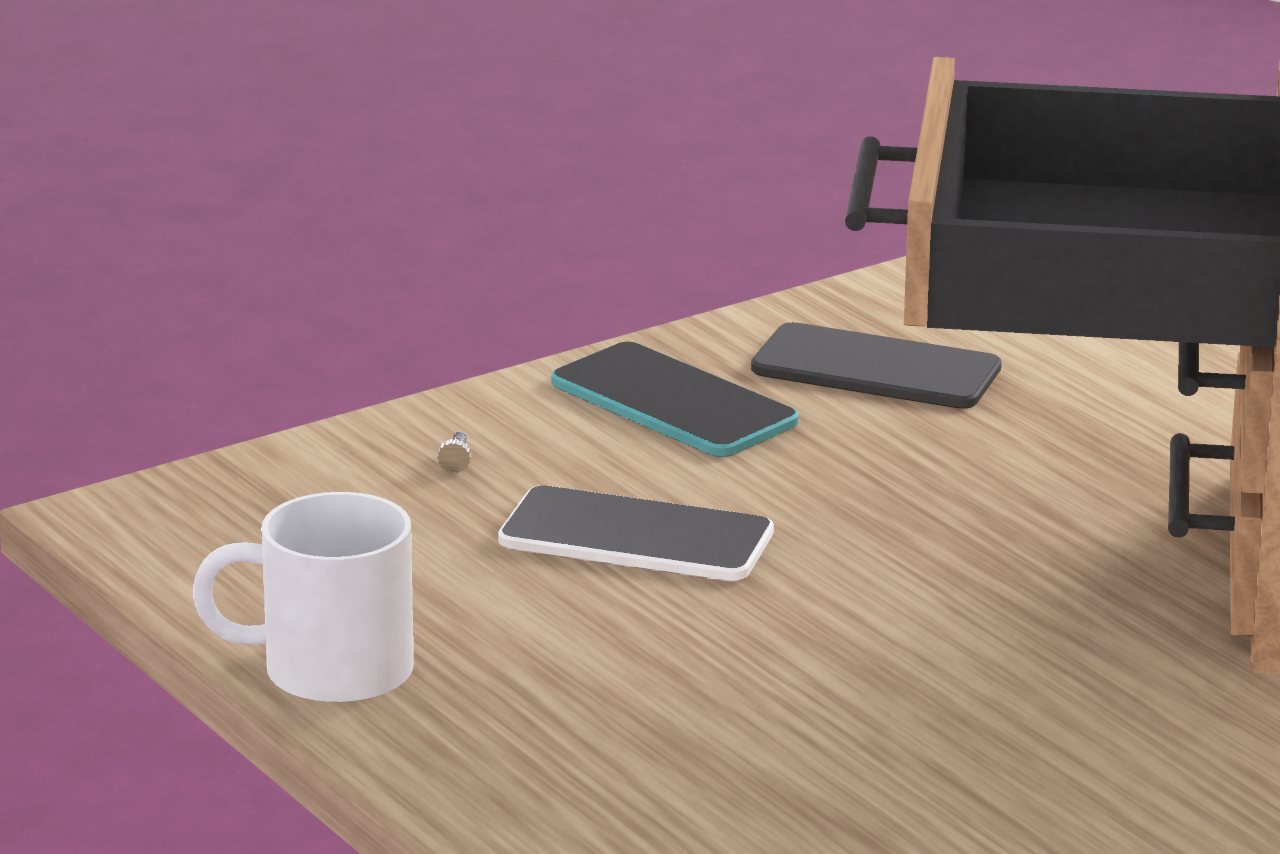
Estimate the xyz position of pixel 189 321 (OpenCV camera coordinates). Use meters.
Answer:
(-0.474, -0.111, 4.427)

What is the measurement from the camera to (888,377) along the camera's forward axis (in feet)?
8.284

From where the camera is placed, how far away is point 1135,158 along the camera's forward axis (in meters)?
2.331

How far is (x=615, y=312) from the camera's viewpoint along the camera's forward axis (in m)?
4.455

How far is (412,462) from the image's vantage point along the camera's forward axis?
243.6 cm

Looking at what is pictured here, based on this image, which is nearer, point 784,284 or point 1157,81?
point 784,284

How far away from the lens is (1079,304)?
2.159m

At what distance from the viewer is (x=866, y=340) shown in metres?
2.573

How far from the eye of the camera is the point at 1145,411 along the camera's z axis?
250.4 centimetres

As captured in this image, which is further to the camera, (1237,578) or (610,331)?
(610,331)

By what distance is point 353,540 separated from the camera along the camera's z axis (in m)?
2.224

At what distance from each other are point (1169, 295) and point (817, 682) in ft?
0.898

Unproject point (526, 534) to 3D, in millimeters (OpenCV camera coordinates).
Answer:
(-63, 60, 2337)

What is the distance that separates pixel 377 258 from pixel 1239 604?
2.452m

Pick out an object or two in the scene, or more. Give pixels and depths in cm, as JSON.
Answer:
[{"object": "bolt", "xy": [455, 453], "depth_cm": 241.8}, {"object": "mug", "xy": [326, 596], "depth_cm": 215.6}]

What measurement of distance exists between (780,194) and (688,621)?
2517mm

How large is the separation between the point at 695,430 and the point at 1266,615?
0.403 m

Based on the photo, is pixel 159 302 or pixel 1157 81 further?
pixel 1157 81
